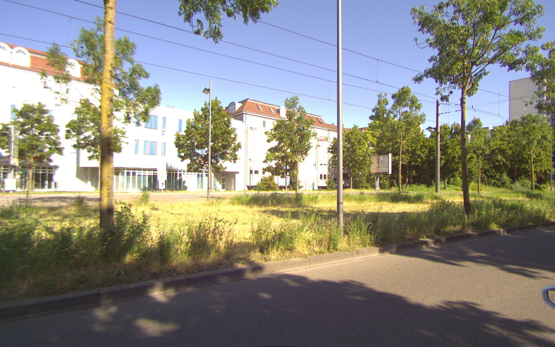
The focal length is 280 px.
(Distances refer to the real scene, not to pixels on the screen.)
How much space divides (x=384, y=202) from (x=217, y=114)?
21350 millimetres

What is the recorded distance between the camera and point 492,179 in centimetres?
5400

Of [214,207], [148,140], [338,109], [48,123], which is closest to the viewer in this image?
[338,109]

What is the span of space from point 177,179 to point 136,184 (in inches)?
213

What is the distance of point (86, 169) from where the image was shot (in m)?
36.5

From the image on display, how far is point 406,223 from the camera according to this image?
6.76m

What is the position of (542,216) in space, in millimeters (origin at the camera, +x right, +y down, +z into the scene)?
(9442, 1401, 10240)

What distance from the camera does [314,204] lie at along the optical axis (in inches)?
607

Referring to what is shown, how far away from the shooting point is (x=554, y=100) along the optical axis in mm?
14345

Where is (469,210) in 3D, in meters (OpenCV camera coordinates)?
(6.23, 1.11, 9.35)

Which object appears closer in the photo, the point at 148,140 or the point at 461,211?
the point at 461,211

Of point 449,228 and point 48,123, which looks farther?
point 48,123

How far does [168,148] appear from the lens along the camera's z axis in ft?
127

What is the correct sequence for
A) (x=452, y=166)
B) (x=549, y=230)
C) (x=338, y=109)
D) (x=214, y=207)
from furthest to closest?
(x=452, y=166) → (x=214, y=207) → (x=549, y=230) → (x=338, y=109)

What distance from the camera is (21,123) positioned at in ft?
93.7

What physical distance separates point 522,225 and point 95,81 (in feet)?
39.2

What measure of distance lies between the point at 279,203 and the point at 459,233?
877cm

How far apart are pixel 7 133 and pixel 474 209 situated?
121 feet

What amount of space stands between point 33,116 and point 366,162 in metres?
39.7

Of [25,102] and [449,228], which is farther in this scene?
[25,102]

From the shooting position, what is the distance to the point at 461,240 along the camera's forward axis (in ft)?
22.5

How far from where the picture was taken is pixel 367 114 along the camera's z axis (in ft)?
77.9

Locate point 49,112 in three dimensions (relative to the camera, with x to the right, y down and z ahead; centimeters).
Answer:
(-2382, -623, 2946)
